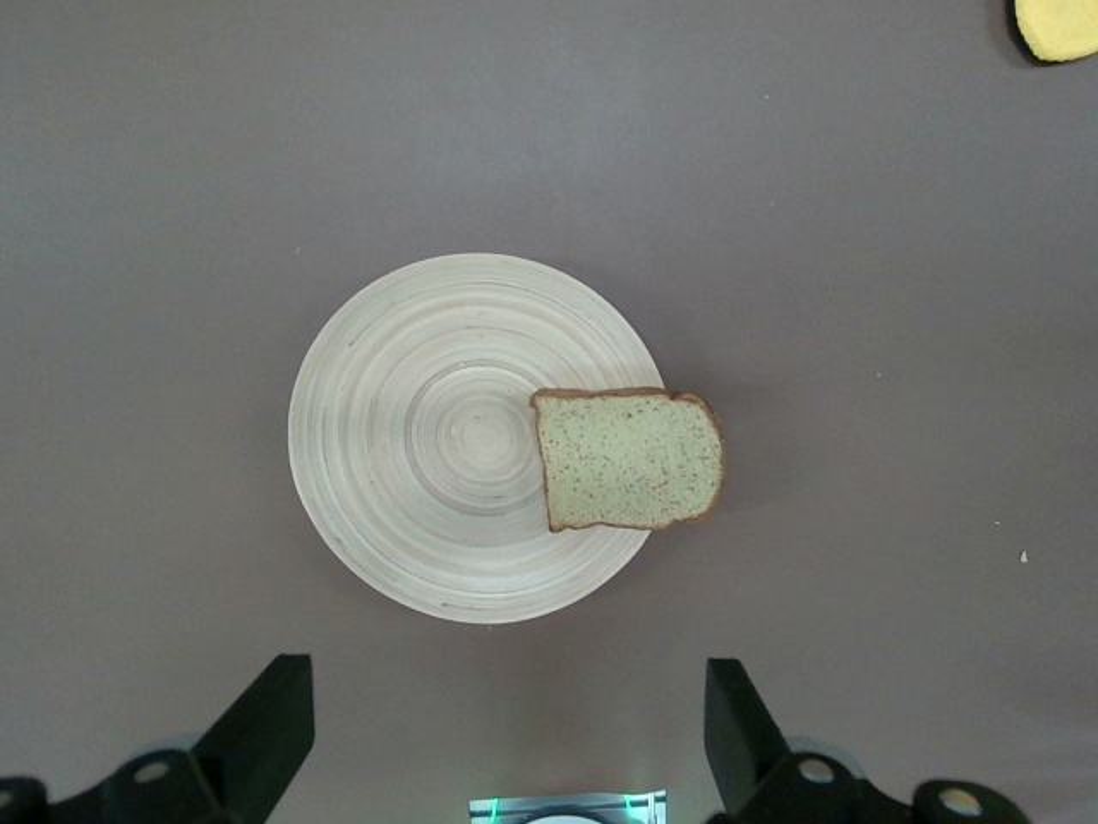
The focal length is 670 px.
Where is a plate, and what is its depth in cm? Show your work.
Position in the image: (414, 445)
Edges: (455, 620), (488, 255)
Apparent span = sqrt((488 - 455)**2 + (620 - 255)**2) = 366 px
True span ~ 29.6 cm
Distance = focal length * true span / apparent span = 670 * 29.6 / 366 = 54.2 cm
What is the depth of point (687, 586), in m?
0.59
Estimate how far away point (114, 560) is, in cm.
57.7
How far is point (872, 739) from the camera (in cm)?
63.7
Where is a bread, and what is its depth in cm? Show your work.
Position in the image: (630, 455)
Edges: (543, 461), (723, 455)
Apparent span = sqrt((723 - 543)**2 + (461 - 455)**2) = 180 px
True span ~ 13.7 cm
Distance = focal length * true span / apparent span = 670 * 13.7 / 180 = 51.0 cm
